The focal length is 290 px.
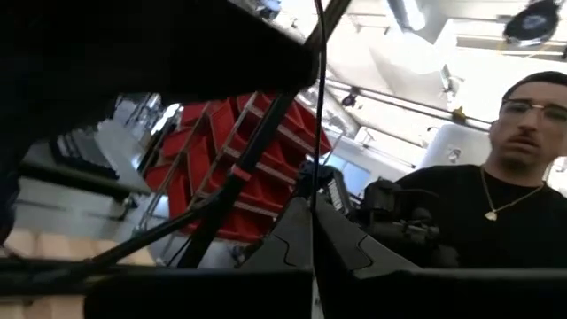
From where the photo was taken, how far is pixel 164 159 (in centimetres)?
245.2

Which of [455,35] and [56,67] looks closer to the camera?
[56,67]

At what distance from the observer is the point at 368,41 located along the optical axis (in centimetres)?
341.2

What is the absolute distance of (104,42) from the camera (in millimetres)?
77

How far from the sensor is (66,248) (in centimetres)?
56.3

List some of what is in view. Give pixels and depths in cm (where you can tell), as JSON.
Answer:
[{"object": "dark shirt", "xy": [503, 241], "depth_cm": 67.0}, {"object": "thin black strand", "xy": [319, 105]}]

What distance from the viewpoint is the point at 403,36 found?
2.62 metres

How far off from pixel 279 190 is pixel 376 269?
2.67m

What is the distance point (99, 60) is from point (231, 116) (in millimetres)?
2131

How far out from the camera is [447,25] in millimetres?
2544

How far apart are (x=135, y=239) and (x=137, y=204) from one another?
7.291 ft

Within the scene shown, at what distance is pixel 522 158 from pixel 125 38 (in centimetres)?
86.2

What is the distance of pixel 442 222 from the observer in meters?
0.73

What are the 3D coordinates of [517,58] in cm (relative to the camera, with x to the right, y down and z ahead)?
(206.5, -91.9, 252.6)

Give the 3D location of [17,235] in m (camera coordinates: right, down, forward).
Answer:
(-0.498, 0.135, 0.527)

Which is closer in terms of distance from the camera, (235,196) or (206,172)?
(235,196)

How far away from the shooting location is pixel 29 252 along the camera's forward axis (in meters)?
0.50

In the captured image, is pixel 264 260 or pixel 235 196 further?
pixel 235 196
